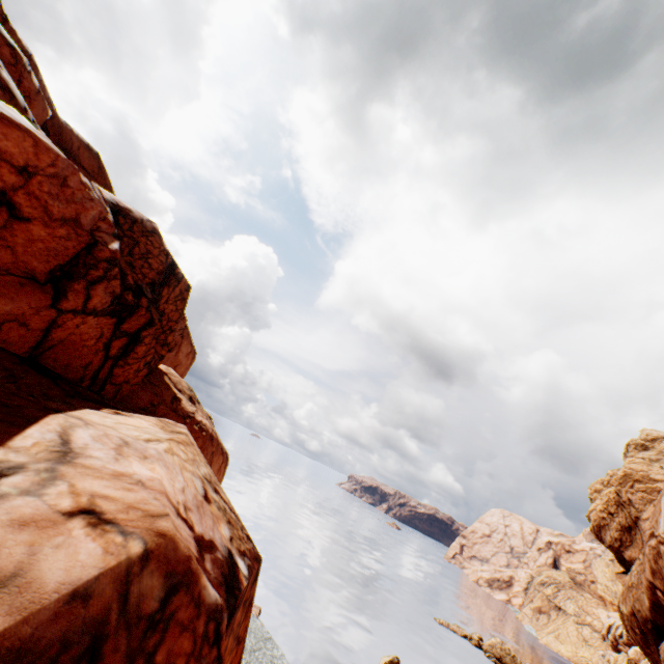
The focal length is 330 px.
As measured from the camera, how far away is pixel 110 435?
7.05m

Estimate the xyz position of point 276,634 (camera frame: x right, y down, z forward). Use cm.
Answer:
(-548, 2986, 3278)

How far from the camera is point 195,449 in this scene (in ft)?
31.8

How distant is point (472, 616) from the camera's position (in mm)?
70562

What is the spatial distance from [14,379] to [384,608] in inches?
2496

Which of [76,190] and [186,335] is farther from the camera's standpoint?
[186,335]

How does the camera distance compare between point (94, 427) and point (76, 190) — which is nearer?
point (94, 427)

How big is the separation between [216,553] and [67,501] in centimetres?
301

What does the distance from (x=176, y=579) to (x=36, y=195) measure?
10780mm

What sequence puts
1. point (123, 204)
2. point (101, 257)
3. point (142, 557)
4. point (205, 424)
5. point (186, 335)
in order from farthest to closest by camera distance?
point (186, 335) > point (205, 424) > point (123, 204) > point (101, 257) > point (142, 557)

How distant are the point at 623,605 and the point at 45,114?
45.0 metres

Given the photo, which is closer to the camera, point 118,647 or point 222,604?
point 118,647

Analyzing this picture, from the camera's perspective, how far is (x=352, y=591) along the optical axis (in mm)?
53000

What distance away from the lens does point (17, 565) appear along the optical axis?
3.82 meters

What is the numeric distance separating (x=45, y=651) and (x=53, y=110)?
101 ft

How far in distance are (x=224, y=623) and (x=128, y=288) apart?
1225cm

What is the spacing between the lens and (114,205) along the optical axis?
47.2 feet

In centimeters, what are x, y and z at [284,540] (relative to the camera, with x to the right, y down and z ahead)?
(-894, 3940, 6288)

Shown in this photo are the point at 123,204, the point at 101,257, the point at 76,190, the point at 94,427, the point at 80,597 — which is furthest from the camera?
the point at 123,204

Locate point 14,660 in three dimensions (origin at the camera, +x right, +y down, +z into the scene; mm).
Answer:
(-3122, 3224, 3260)

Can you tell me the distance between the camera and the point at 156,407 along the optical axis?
706 inches

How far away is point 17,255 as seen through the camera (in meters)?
9.70

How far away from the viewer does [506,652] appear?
2085 inches
